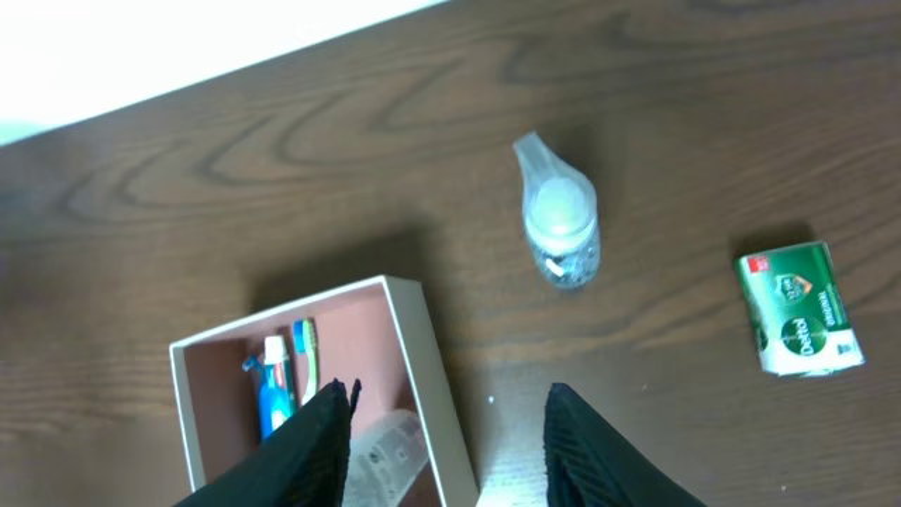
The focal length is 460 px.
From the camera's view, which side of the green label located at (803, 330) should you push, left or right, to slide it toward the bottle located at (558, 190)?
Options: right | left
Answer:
right
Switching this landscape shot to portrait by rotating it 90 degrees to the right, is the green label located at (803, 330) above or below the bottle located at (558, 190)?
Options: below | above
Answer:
below
